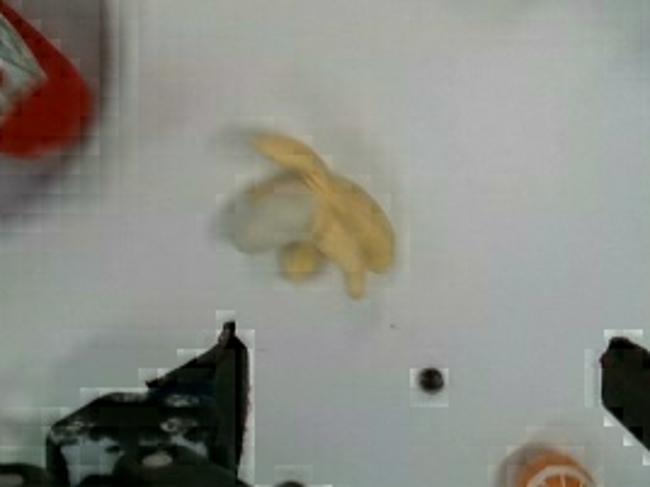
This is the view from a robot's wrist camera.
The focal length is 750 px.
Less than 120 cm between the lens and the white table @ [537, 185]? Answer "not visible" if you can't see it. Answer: yes
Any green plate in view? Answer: no
